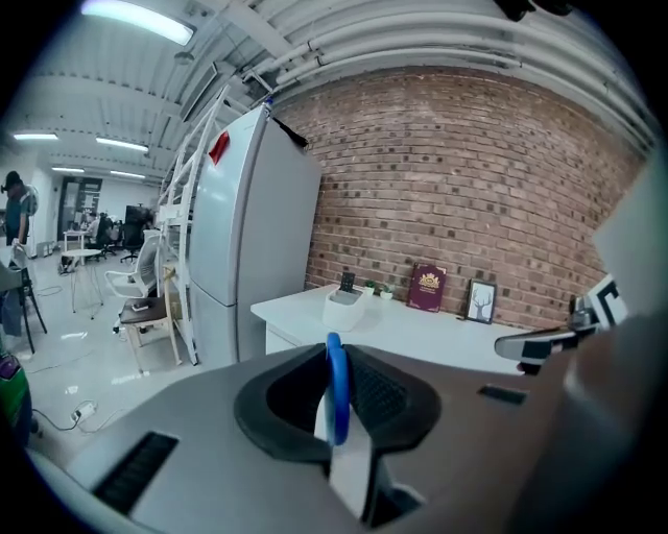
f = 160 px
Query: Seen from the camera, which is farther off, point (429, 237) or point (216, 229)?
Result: point (429, 237)
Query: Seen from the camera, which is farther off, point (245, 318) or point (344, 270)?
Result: point (344, 270)
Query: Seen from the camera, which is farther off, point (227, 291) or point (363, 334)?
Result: point (227, 291)
